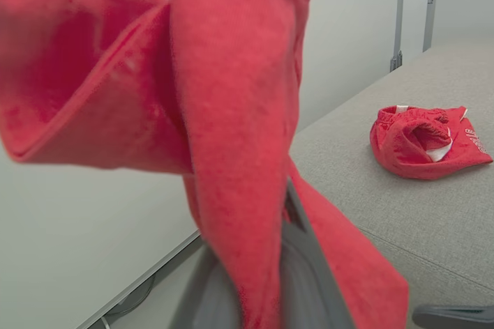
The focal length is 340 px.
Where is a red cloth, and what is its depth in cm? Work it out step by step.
Pixel: (425, 143)
Edges: (430, 179), (431, 109)
Apparent size = sqrt((431 - 430)**2 + (179 - 109)**2) = 70 px
Physical size ~ 9.6 cm
Distance from the camera = focal length * physical size / apparent size = 340 * 9.6 / 70 = 46.6 cm
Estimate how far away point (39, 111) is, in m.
0.078
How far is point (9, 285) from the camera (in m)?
0.564
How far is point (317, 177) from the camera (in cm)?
54.8
